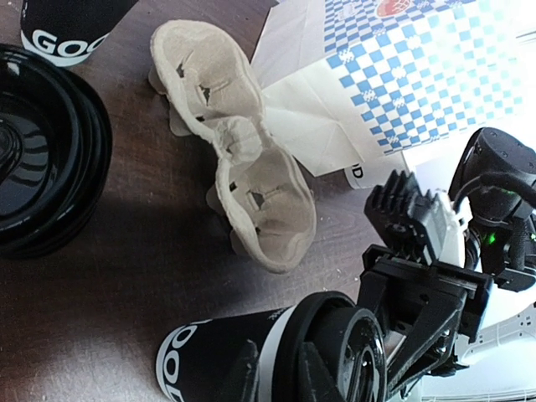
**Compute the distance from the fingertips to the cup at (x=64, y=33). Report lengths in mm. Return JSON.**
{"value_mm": 197}

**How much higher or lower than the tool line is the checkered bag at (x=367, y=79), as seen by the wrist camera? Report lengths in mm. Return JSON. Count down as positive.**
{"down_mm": -100}

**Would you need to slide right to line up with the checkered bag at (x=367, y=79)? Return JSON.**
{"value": true}

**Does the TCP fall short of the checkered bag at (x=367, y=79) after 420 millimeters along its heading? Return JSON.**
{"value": false}

